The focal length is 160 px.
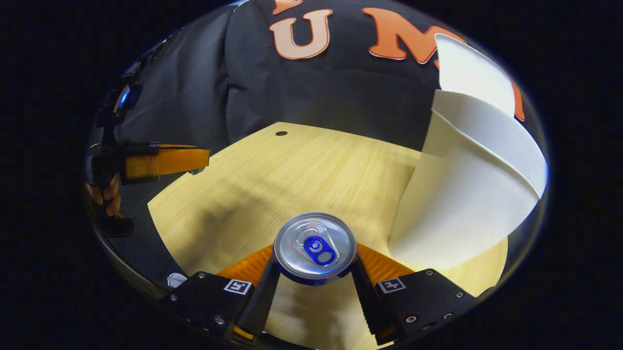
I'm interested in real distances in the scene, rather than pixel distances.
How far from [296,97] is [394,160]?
20.27 inches

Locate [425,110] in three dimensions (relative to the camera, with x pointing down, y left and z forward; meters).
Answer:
(-0.271, -0.389, 0.380)

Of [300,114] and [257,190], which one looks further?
[300,114]

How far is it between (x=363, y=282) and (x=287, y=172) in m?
0.375

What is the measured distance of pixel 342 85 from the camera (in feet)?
1.545

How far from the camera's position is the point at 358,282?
88 millimetres

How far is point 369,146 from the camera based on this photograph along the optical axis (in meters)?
0.533

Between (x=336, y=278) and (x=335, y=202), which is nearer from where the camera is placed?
(x=336, y=278)

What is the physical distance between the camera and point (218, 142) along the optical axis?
822 mm

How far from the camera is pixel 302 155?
495 mm

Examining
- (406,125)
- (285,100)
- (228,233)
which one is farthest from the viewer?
(285,100)

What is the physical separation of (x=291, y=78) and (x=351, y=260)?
2.393 ft

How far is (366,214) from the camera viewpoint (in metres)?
0.304

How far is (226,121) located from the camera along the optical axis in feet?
2.471

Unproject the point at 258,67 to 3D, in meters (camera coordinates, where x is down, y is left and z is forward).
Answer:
(-0.632, 0.269, 0.542)

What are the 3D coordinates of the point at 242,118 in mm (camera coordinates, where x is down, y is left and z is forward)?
(-389, 395, 750)

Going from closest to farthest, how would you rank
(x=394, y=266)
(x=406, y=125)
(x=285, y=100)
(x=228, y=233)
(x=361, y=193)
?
(x=394, y=266)
(x=228, y=233)
(x=361, y=193)
(x=406, y=125)
(x=285, y=100)

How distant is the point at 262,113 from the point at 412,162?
75.3 centimetres

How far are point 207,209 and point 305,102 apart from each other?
0.602 m

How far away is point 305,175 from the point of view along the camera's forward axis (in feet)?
1.354

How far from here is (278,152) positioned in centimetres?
51.4

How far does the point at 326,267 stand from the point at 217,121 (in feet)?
3.163

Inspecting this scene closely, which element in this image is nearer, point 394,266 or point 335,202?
point 394,266
